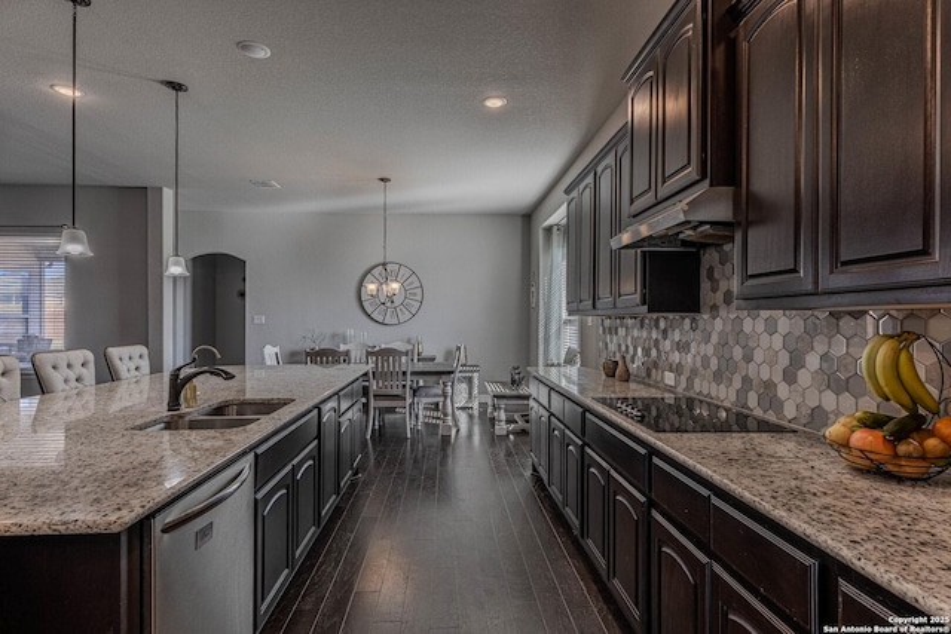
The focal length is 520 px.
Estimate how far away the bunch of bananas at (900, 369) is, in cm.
130.8
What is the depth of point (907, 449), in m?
1.222
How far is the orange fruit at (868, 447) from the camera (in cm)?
127.0
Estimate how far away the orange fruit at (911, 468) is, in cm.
122.8
